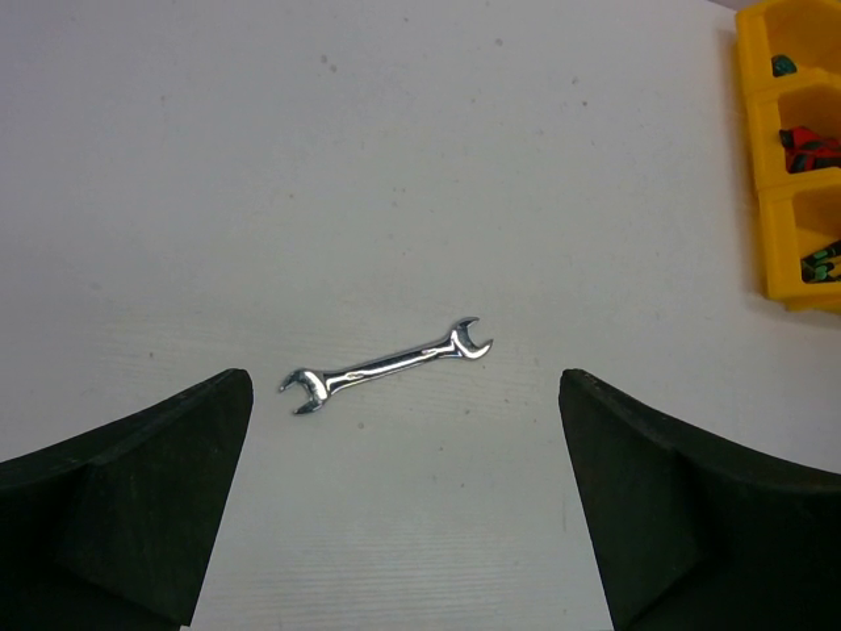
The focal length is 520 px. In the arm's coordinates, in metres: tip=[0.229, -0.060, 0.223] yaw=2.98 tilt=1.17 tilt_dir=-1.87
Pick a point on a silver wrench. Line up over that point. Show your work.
Silver wrench: pixel (322, 384)
Where the gripper would land: (323, 427)
Error right in the picture ≈ -0.002 m
Error up in the picture ≈ 0.031 m
Picture right, in the arm's axes = (cos(yaw), sin(yaw)) = (cos(2.98), sin(2.98)) = (-0.987, 0.161)
Picture up, in the arm's axes = (-sin(yaw), cos(yaw)) = (-0.161, -0.987)
Move = error right × picture right + error up × picture up = -0.002 × (-0.987, 0.161) + 0.031 × (-0.161, -0.987) = (-0.003, -0.031) m
Target = tip + move = (0.229, -0.060) + (-0.003, -0.031) = (0.226, -0.091) m
Distance to move = √((-0.003)² + (-0.031)²) = 0.031 m
Lined up before moving (within 0.02 m)? 0.031 ≥ 0.02, so no
